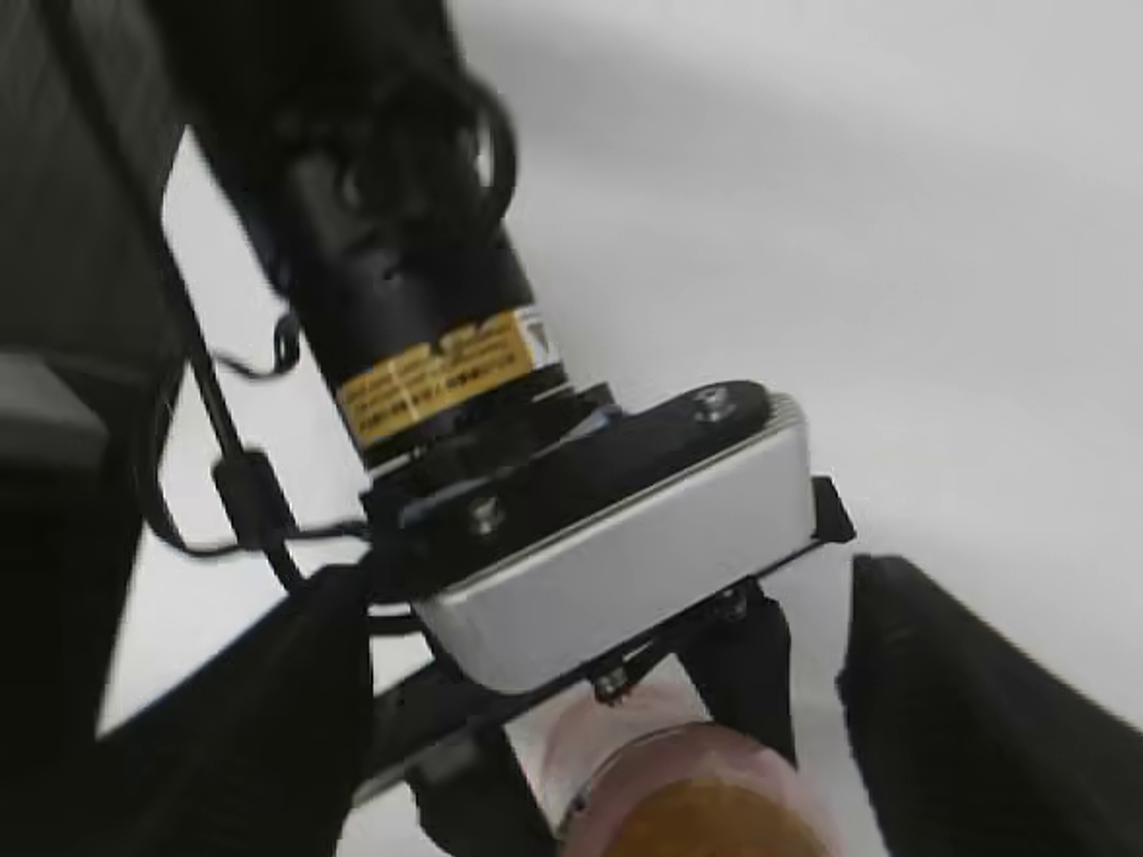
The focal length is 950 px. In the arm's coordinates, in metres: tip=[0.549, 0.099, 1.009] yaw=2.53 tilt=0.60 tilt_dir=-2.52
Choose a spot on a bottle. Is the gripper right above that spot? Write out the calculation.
Bottle: pixel (689, 824)
Going straight down, the gripper lands at: (568, 617)
Gap right in the image ≈ 0.028 m
Gap up in the image ≈ -0.040 m
Image right, in the arm's axes = (cos(yaw), sin(yaw)) = (cos(2.53), sin(2.53)) = (-0.819, 0.574)
Image up, in the arm's axes = (-sin(yaw), cos(yaw)) = (-0.574, -0.819)
Move = gap right × image right + gap up × image up = 0.028 × (-0.819, 0.574) + (-0.040) × (-0.574, -0.819) = (0.000, 0.049) m
Goal = tip + move = (0.549, 0.099) + (0.000, 0.049) = (0.549, 0.148) m
Length of the move = √(0.000² + 0.049²) = 0.049 m
Lined up (within 0.02 m)? 0.049 ≥ 0.02, so no
